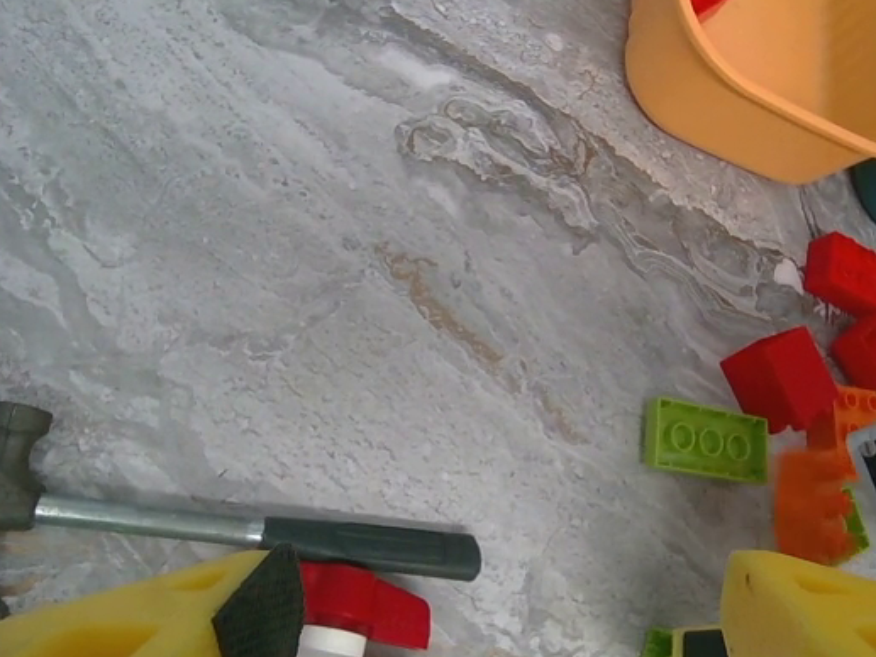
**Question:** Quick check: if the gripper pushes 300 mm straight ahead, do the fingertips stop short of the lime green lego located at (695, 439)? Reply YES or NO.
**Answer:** NO

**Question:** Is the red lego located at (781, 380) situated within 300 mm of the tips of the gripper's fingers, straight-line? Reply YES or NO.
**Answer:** YES

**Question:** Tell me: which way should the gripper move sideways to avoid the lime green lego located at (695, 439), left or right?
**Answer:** left

